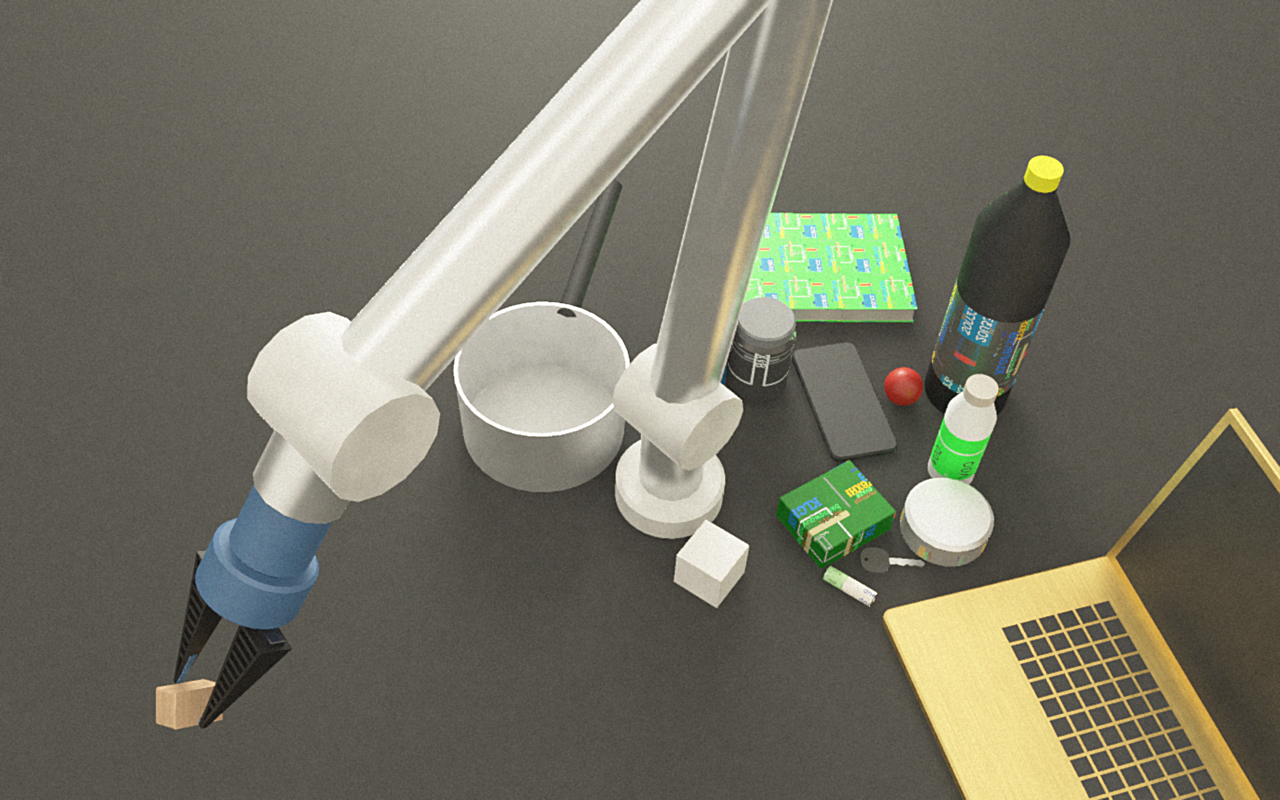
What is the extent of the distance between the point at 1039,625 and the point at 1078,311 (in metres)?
0.428

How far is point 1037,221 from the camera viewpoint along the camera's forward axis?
1.186 metres

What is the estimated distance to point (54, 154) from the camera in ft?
5.211

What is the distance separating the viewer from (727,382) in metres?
1.393

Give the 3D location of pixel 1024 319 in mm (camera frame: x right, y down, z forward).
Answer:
(367, -77, 1262)

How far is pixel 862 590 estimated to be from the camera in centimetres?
123.3

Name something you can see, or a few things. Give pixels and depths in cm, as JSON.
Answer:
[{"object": "battery", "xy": [850, 586], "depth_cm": 123.7}, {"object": "cube", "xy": [711, 563], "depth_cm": 120.6}]

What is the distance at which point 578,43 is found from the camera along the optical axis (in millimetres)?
1765

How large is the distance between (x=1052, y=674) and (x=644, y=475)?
0.412m

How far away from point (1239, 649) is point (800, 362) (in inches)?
20.20

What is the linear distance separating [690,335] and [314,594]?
434 millimetres

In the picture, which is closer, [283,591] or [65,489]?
[283,591]

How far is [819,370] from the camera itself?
55.47 inches

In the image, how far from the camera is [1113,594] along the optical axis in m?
1.244

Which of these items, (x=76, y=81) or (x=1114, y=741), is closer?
(x=1114, y=741)

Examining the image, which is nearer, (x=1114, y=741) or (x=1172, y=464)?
(x=1114, y=741)

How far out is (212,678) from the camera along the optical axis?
116.8 centimetres

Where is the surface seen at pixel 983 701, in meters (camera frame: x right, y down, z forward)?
(0.304, 0.267, 1.169)
